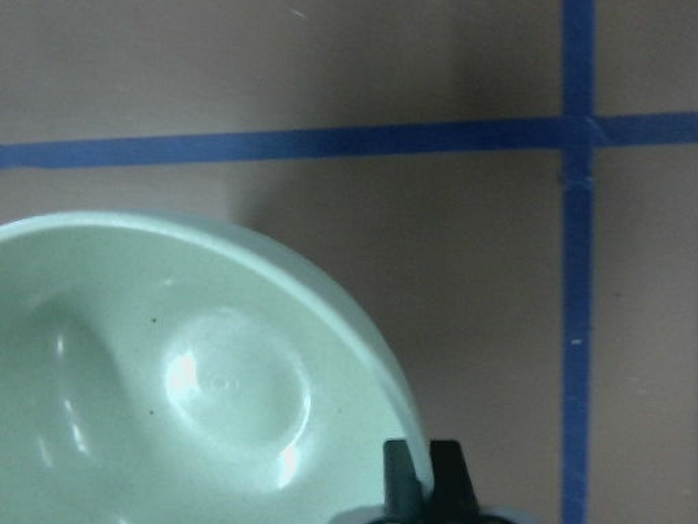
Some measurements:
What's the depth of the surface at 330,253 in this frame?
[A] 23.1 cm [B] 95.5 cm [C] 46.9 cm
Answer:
A
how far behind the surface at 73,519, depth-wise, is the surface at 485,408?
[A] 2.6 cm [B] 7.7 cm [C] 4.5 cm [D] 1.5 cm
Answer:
C
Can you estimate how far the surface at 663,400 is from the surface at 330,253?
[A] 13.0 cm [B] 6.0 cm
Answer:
A
